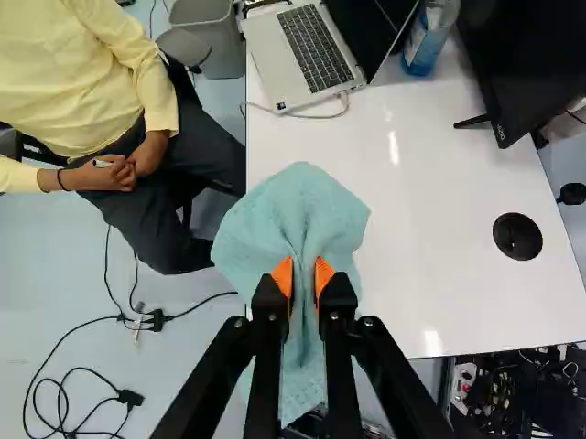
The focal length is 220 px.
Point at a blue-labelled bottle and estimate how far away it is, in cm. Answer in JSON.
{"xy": [428, 41], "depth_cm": 42.2}
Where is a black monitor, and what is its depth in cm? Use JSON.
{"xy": [522, 64], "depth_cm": 33.7}
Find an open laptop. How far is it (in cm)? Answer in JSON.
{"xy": [311, 55], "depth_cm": 51.2}
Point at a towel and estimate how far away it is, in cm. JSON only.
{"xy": [302, 213], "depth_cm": 18.1}
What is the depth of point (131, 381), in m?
1.082
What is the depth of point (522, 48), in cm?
33.3
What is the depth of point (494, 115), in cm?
40.4
